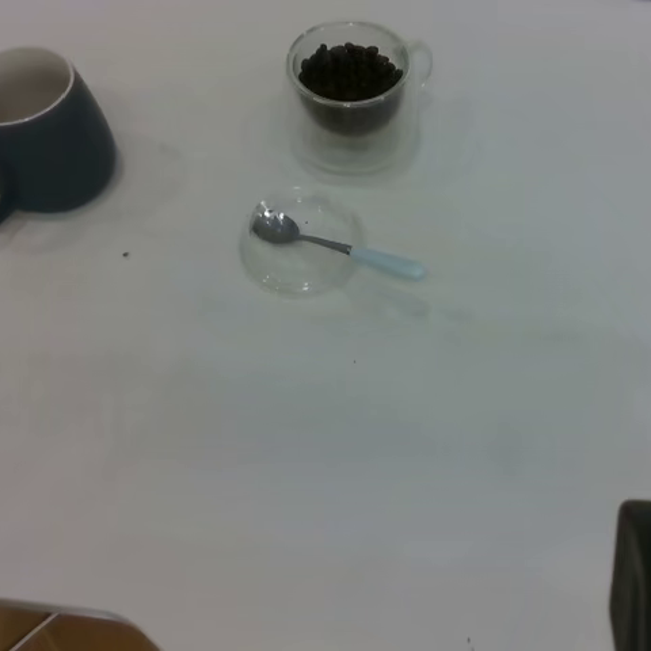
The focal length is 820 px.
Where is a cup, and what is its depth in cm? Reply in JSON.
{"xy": [45, 139], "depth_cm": 53.8}
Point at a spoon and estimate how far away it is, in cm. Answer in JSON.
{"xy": [273, 227], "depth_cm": 58.5}
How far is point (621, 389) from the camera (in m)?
0.523
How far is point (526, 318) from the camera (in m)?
0.552
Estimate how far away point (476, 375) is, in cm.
52.9
